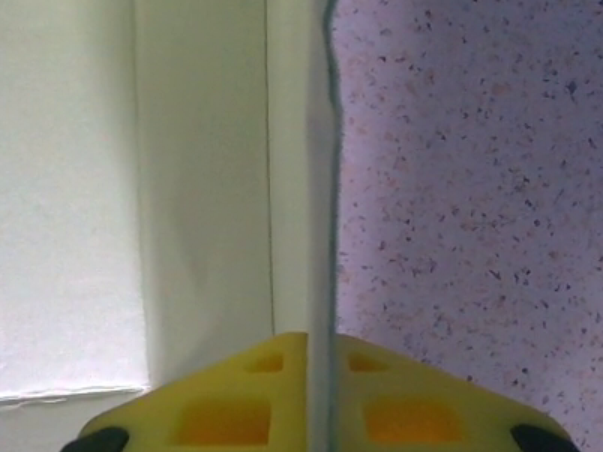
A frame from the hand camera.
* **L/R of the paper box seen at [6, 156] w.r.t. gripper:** left
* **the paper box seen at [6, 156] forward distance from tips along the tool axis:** 3.2 in
